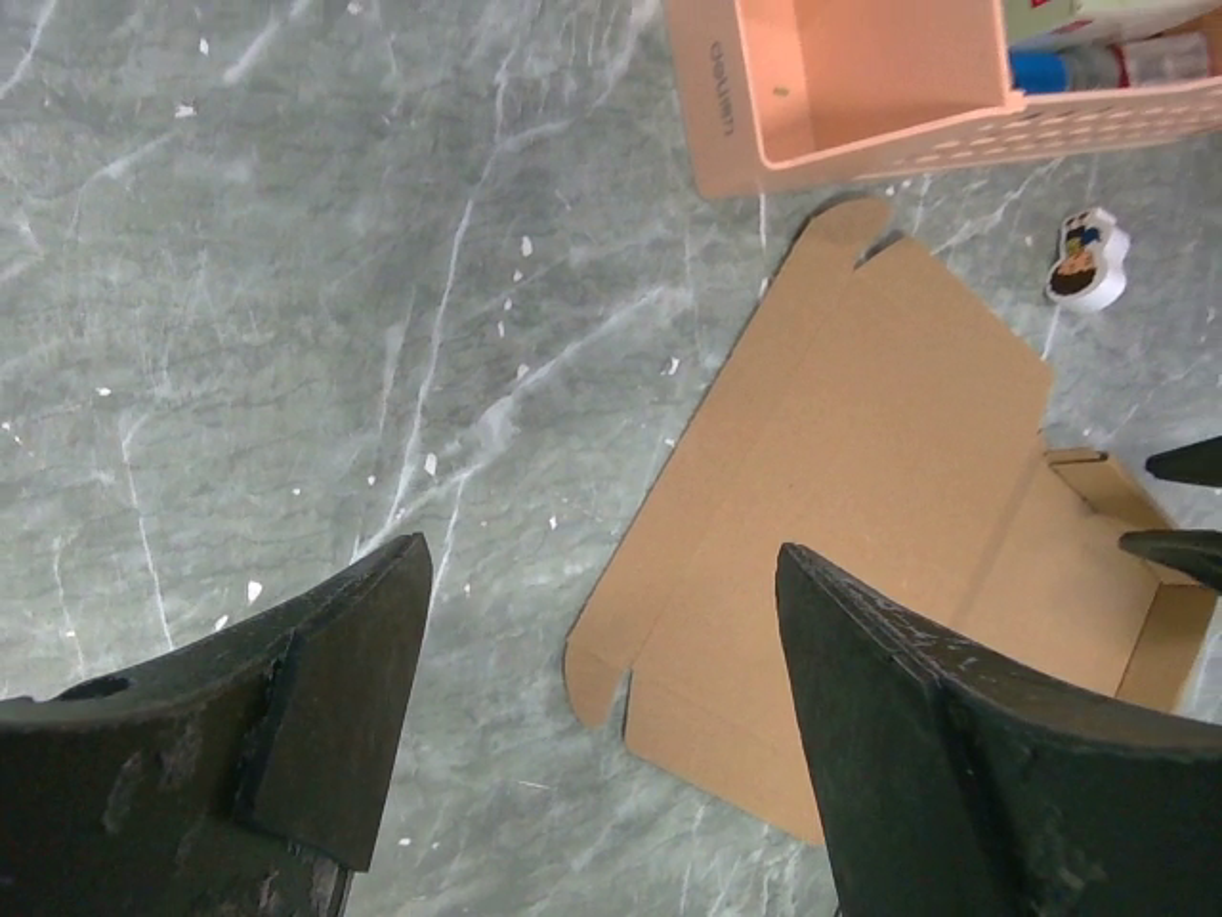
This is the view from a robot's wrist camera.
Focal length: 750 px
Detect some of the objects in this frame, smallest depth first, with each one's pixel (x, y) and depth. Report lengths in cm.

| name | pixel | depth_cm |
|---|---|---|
| pink plastic bin | [776, 94] | 29.8 |
| brown cardboard box | [875, 415] | 33.2 |
| small white figurine | [1089, 276] | 35.4 |

